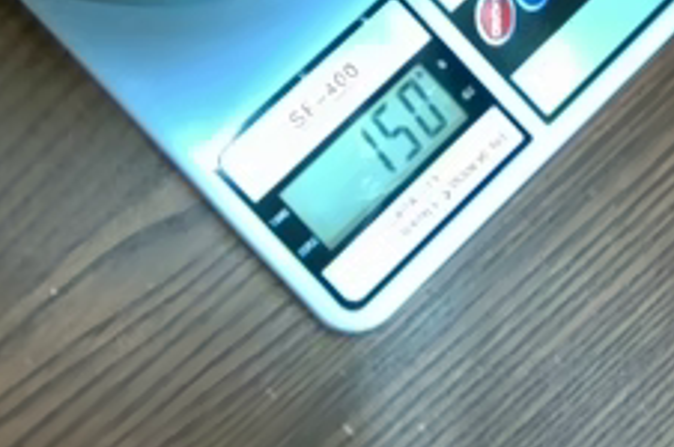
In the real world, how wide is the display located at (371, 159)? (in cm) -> approx. 2.1 centimetres
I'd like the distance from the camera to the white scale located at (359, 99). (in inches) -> approx. 10.2 inches
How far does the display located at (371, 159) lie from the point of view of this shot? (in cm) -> approx. 25.9 centimetres
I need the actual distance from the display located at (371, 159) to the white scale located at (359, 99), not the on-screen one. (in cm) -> approx. 1.6 centimetres
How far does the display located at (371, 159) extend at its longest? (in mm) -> approx. 52 millimetres
